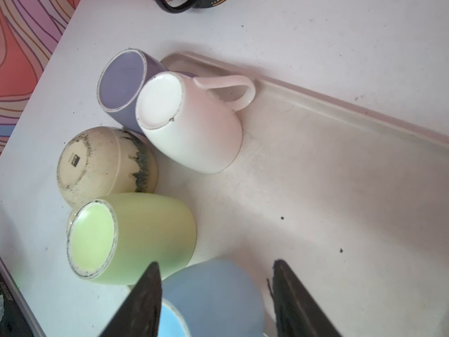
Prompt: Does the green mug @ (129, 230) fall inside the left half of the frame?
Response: Yes.

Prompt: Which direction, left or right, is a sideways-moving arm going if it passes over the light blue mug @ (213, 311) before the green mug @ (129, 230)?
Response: Left.

